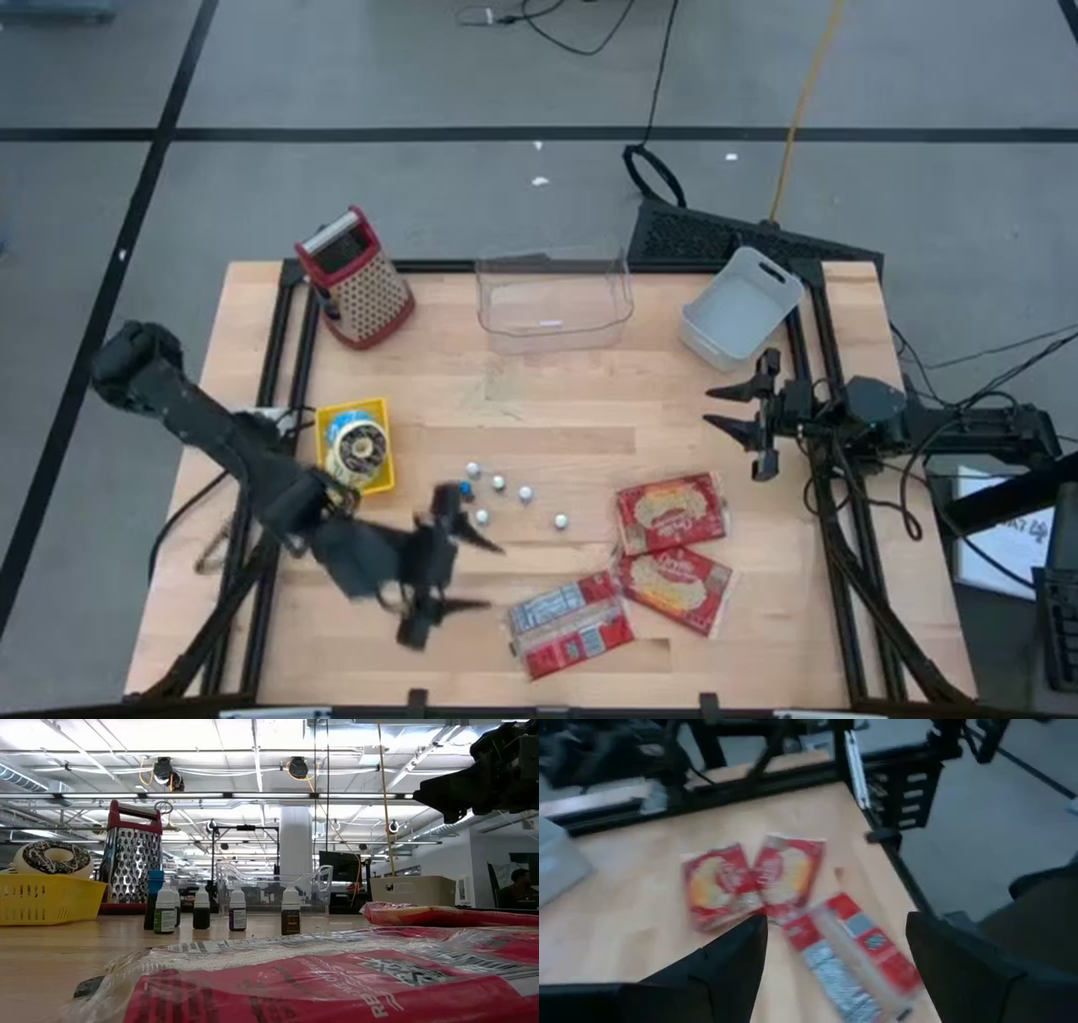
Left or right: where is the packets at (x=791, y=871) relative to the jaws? Should be left.
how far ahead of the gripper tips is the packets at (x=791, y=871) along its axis 0.310 meters ahead.
